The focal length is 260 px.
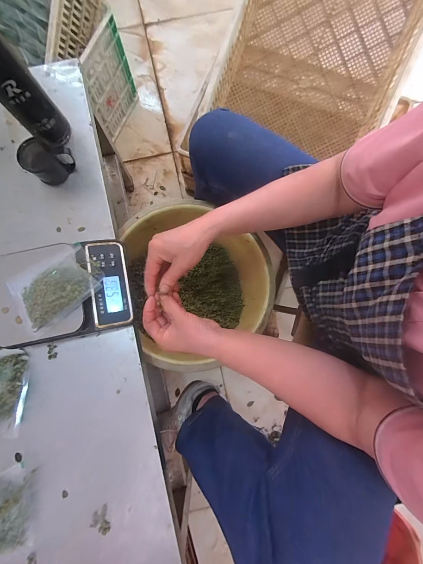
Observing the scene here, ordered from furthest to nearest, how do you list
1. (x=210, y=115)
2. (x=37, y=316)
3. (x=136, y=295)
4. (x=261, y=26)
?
(x=261, y=26)
(x=136, y=295)
(x=210, y=115)
(x=37, y=316)

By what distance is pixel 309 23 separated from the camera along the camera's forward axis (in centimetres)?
77.0

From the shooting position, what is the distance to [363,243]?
285 millimetres

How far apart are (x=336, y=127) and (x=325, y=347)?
71.7cm

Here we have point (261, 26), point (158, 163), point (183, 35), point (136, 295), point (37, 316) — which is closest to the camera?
point (37, 316)

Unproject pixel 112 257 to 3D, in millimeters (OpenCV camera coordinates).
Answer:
(-171, -43, 450)

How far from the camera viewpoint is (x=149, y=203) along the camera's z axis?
0.986 meters

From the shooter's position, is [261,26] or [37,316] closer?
[37,316]

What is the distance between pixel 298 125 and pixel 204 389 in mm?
821

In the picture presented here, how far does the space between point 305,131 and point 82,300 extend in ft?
2.648

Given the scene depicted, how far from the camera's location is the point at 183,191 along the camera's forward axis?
1007mm

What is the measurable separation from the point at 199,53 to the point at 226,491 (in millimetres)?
1465

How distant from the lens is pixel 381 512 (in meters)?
0.283

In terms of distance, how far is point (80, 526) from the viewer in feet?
1.339

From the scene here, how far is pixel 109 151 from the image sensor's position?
0.732 meters

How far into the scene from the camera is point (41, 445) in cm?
42.9

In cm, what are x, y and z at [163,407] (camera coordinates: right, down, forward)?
(-12.0, 31.4, 65.2)

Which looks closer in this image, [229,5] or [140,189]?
[140,189]

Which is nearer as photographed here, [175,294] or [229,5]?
[175,294]

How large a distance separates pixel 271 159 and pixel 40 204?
0.432 m

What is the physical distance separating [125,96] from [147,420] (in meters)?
1.116

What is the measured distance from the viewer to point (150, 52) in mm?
1125

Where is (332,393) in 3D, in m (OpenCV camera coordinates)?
(0.151, 0.140, 0.325)
